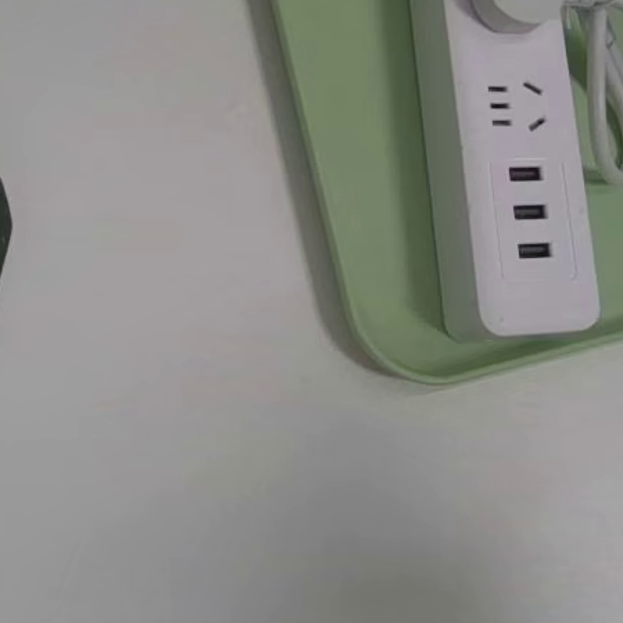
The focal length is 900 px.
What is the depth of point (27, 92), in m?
0.318
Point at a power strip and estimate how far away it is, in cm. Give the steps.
Location: (496, 85)
Edge pixels: (413, 40), (562, 24)
Apparent size = sqrt((562 - 413)^2 + (40 - 24)^2) = 150 px
Physical size ≈ 5.5 cm
Depth = focal length * physical size / apparent size = 900 * 5.5 / 150 = 33.0 cm
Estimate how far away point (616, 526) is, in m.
0.341
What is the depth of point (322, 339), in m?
0.327
